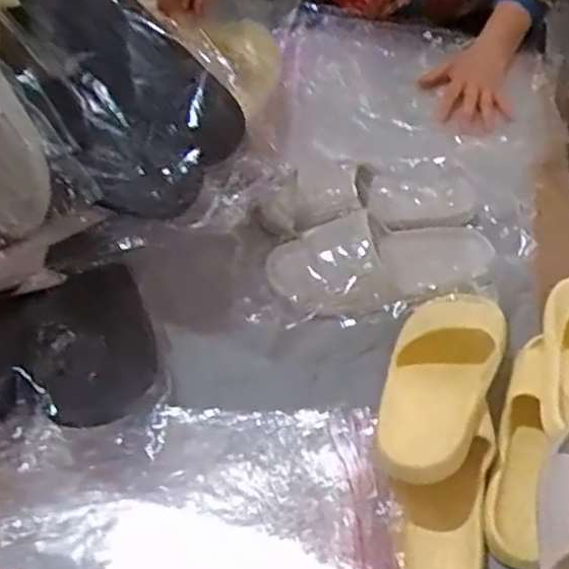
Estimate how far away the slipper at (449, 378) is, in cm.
74.5
